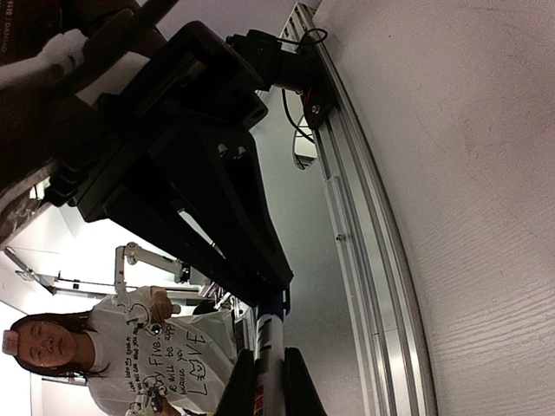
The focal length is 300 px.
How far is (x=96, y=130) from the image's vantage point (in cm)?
6.5

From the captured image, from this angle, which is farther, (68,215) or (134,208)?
(68,215)

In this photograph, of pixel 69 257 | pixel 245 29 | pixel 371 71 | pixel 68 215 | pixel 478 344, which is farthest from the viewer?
pixel 69 257

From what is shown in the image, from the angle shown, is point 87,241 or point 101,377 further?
point 87,241

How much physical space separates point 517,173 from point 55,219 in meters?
2.39

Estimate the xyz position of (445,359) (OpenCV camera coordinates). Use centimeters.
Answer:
(15.4, 13.3, 21.0)

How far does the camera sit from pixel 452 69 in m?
0.23

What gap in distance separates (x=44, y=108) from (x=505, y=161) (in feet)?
0.87

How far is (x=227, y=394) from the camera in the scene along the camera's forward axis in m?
0.07

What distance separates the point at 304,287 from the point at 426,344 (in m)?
0.24

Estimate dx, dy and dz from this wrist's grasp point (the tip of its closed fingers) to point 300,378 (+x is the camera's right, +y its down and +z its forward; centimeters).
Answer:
(0.6, -0.2, -1.7)

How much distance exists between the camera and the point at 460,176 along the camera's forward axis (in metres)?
0.22

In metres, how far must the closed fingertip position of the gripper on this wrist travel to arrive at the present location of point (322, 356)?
0.33

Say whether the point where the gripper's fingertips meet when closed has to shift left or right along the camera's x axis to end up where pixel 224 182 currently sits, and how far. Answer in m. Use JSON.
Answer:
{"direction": "left", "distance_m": 0.019}

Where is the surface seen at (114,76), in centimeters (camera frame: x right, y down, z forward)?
(-6.3, -5.3, 10.0)

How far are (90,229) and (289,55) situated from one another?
203.9cm

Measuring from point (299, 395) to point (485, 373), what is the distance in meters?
0.21

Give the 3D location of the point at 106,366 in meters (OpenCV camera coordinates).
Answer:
(-0.521, 0.498, 0.759)

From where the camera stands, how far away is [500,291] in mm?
174

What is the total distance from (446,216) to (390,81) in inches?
6.97

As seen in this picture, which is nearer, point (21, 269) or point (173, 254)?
point (173, 254)

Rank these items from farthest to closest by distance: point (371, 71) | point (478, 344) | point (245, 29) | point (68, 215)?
1. point (68, 215)
2. point (245, 29)
3. point (371, 71)
4. point (478, 344)

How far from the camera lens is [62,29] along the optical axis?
10.9 centimetres

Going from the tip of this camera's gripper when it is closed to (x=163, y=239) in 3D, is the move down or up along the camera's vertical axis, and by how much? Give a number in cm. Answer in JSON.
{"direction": "up", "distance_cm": 3.9}

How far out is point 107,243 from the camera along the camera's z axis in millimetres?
2161

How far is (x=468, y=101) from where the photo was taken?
21.3cm

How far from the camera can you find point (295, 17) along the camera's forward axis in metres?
0.53
